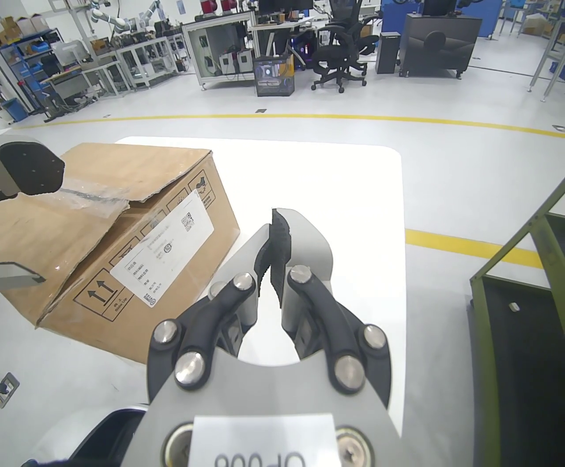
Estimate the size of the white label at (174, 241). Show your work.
Actual size: about 12.7 cm
Edges: (130, 290), (205, 208)
Size in the image = sqrt((205 - 130)^2 + (290 - 208)^2) = 111 px
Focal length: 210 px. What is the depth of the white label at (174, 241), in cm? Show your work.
Depth = focal length * actual size / size in the image = 210 * 12.7 / 111 = 24.0 cm
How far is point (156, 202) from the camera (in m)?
0.222
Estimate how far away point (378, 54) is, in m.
2.878
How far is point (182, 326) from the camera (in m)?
0.075
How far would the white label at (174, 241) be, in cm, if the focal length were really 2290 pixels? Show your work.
Depth = focal length * actual size / size in the image = 2290 * 12.7 / 111 = 262.0 cm
